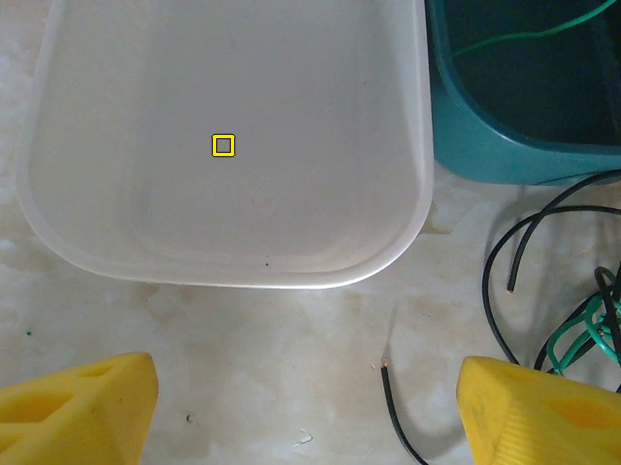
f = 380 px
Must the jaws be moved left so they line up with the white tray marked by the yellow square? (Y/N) Y
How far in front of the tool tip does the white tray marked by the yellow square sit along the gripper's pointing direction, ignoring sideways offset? Around 14.9 centimetres forward.
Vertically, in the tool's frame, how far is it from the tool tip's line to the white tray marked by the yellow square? That's 2.2 centimetres up, gripper frame.
